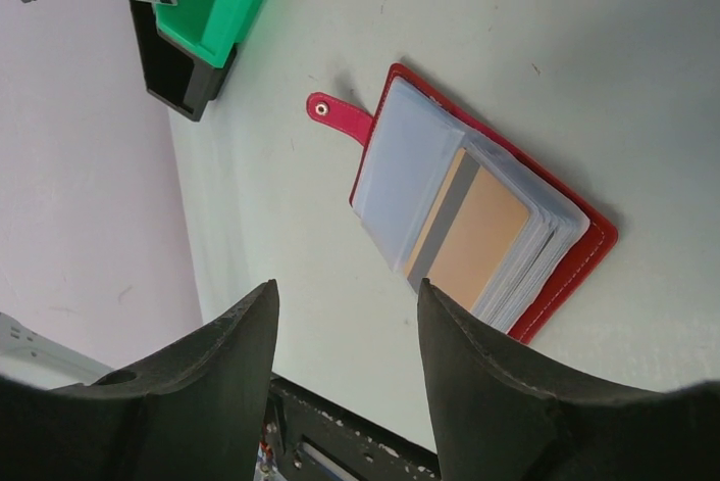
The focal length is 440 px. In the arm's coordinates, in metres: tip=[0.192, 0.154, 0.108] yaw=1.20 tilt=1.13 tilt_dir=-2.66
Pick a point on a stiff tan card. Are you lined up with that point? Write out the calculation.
Stiff tan card: at (478, 217)
Spot straight below the gripper: (504, 259)
Error right in the image ~ -0.018 m
Error up in the image ~ 0.016 m
Image right, in the arm's axes = (cos(yaw), sin(yaw)) = (cos(1.20), sin(1.20)) = (0.362, 0.932)
Image up, in the arm's axes = (-sin(yaw), cos(yaw)) = (-0.932, 0.362)
Move = error right * image right + error up * image up = -0.018 * (0.362, 0.932) + 0.016 * (-0.932, 0.362) = (-0.021, -0.011) m
Target = tip + move = (0.192, 0.154) + (-0.021, -0.011) = (0.171, 0.143) m
Length of the move = sqrt((-0.021)**2 + (-0.011)**2) = 0.024 m
Lined up (within 0.02 m)? 0.024 >= 0.02, so no
